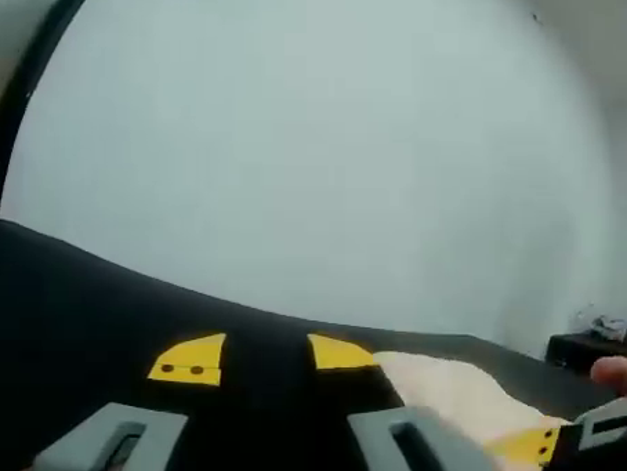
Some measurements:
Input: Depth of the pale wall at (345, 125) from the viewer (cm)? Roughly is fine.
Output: 56 cm
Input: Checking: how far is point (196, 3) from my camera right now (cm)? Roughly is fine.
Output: 43 cm
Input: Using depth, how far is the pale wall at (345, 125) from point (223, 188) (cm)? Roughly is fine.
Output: 27 cm
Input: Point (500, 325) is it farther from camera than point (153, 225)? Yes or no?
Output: yes
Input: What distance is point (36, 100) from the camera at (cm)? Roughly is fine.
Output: 33 cm
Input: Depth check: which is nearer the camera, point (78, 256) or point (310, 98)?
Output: point (78, 256)
